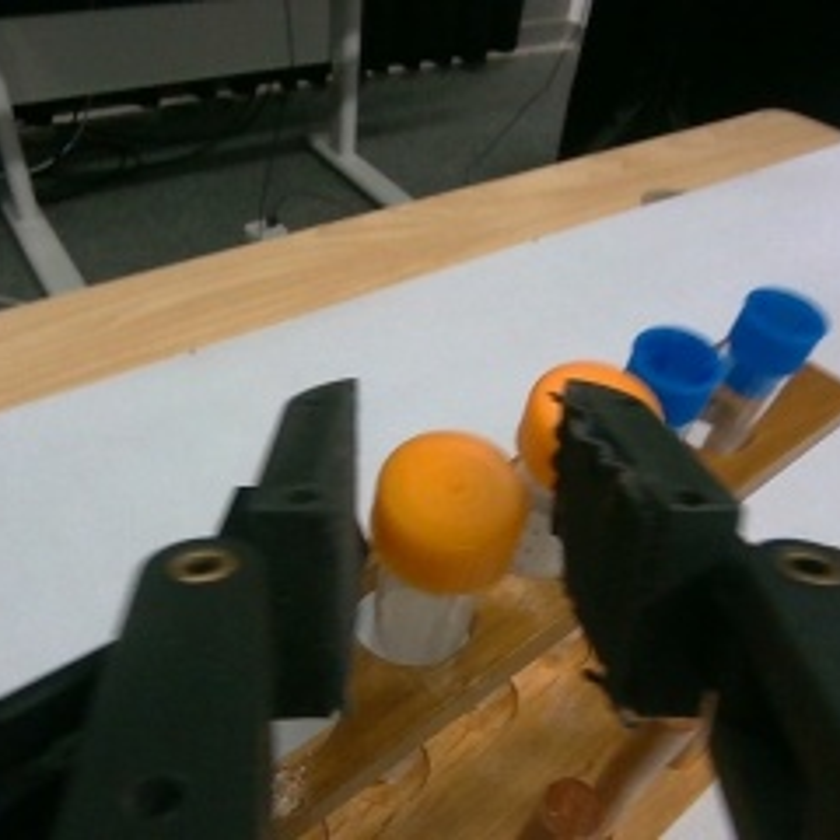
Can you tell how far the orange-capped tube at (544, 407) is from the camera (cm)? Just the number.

10.4

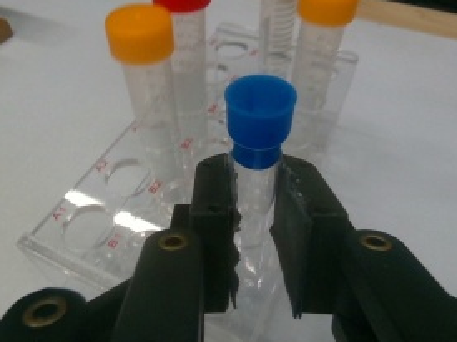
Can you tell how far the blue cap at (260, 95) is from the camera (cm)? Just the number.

7.0

